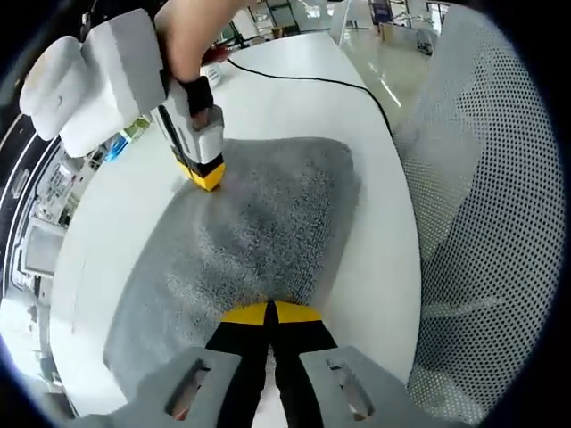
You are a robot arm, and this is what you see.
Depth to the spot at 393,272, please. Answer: 111 millimeters from the camera.
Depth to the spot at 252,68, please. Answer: 478 millimeters from the camera.
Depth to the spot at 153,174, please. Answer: 282 millimeters from the camera.
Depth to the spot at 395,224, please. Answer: 127 millimeters from the camera.
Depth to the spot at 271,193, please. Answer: 147 millimeters from the camera.
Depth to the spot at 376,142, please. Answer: 173 millimeters from the camera.
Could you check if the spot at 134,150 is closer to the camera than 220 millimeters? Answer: no
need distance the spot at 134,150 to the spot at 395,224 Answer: approx 661 millimeters
